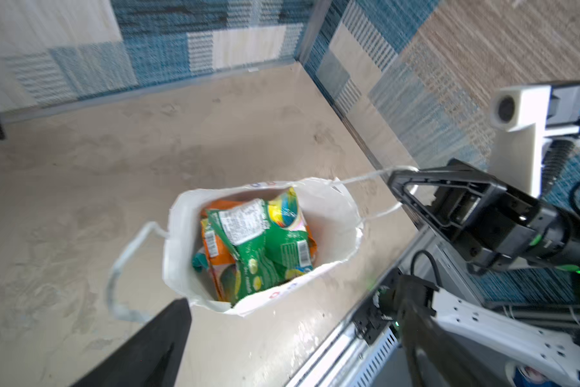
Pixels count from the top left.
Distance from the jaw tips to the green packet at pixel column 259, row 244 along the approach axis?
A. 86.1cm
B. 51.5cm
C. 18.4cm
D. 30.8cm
C.
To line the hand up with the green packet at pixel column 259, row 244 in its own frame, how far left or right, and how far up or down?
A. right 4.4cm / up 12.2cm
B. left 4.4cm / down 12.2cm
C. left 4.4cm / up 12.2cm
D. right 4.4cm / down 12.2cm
B.
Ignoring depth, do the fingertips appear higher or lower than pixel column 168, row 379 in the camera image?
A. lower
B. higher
B.
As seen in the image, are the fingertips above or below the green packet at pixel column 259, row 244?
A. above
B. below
B.
